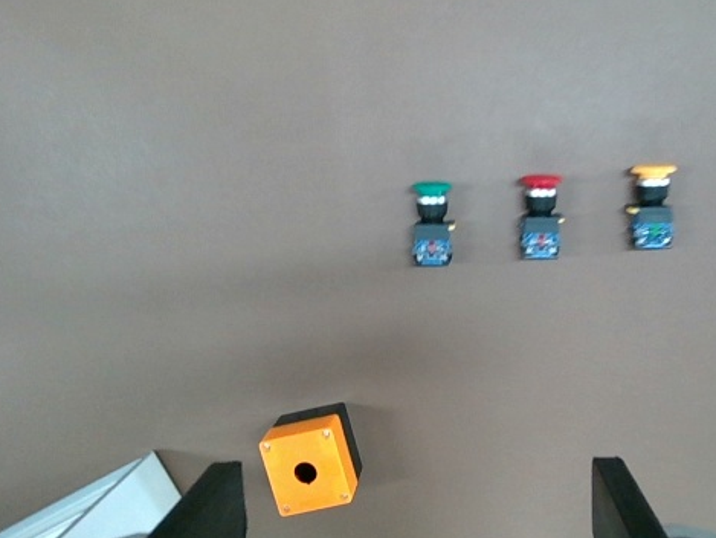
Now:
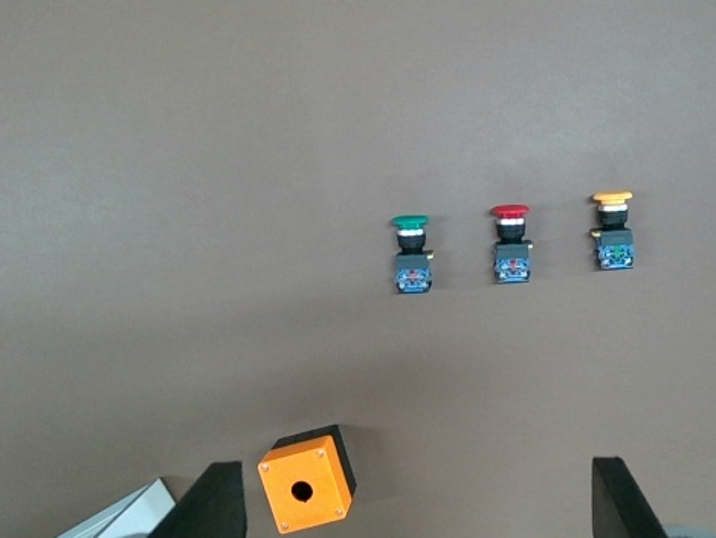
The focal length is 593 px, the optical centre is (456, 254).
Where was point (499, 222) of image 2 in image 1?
[529, 193]
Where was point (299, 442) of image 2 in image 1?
[304, 420]
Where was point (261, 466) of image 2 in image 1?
[263, 445]
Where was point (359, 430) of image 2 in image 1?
[367, 409]
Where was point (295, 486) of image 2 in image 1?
[298, 467]
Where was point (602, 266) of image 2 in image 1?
[636, 245]
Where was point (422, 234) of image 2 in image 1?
[443, 203]
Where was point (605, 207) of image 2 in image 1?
[644, 181]
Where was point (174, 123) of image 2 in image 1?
[177, 69]
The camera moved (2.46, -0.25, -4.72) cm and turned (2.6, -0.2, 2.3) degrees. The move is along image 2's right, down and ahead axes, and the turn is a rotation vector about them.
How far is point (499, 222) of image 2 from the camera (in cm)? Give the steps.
Same point in image 1: (529, 193)
Lens distortion: small
Without the rotation = (529, 193) rotated by (-2.6, 0.2, -2.3) degrees = (529, 217)
Shift in x = 529 − 499 = 30 px
Pixels from centre = 529 − 456 = 73 px
Depth = (focal length × move right − pixels from centre × move ahead) ÷ shift = (593 × 2.46 − 73 × (-4.72)) ÷ 30 = (1458.78 − (-344.56)) ÷ 30 = 1803.34 ÷ 30 = 60.1 cm
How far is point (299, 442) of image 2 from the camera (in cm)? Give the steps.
Same point in image 1: (304, 420)
Lens distortion: small
Without the rotation = (304, 420) rotated by (-2.6, 0.2, -2.3) degrees = (311, 455)
Shift in y = 455 − 442 = 13 px
Pixels from centre = 455 − 254 = 201 px
Depth = (focal length × move down − pixels from centre × move ahead) ÷ shift = (593 × (-0.25) − 201 × (-4.72)) ÷ 13 = (-148.25 − (-948.72)) ÷ 13 = 800.47 ÷ 13 = 61.6 cm
